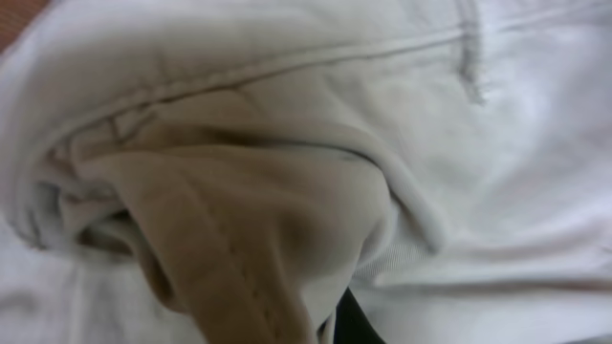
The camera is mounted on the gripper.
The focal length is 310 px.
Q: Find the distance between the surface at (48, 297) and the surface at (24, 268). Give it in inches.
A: 0.7 in.
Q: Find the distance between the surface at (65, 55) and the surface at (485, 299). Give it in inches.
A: 10.4 in.
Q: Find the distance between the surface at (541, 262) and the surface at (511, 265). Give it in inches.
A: 0.8 in.
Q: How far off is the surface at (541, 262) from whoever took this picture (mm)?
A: 178 mm.
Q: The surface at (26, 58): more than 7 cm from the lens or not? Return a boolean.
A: True
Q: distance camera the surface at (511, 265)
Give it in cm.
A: 17.6 cm.
